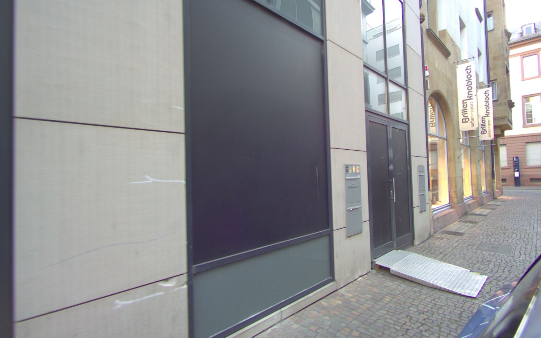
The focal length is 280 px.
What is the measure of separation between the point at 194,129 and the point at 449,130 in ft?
31.2

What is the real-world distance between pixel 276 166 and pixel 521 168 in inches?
1339

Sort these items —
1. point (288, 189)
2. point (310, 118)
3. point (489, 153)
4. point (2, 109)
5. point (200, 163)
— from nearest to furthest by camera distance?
point (2, 109) → point (200, 163) → point (288, 189) → point (310, 118) → point (489, 153)

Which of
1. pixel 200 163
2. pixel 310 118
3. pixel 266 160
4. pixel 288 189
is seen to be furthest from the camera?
pixel 310 118

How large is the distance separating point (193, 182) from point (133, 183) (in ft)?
1.47

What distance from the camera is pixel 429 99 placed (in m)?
7.75

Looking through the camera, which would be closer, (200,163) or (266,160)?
(200,163)

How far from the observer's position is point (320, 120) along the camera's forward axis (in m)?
3.49

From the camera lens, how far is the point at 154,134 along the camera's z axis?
77.5 inches

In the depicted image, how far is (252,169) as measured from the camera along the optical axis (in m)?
2.65

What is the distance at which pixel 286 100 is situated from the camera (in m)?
3.00

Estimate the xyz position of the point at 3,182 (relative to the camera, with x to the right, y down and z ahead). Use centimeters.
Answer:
(-133, 8, 141)

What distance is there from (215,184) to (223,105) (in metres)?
0.65

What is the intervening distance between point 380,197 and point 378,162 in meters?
0.57

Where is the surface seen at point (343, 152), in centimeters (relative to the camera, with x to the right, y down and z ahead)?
(101, -17, 370)

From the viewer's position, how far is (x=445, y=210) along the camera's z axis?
8.26 metres

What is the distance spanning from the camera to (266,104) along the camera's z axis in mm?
2761

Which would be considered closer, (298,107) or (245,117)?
(245,117)

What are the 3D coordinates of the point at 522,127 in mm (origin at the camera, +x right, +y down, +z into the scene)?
(24644, -3554, 26929)

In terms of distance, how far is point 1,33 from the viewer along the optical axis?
4.66 feet

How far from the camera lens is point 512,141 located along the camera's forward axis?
2744 centimetres

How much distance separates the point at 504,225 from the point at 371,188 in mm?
5746

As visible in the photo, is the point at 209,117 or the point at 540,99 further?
the point at 540,99
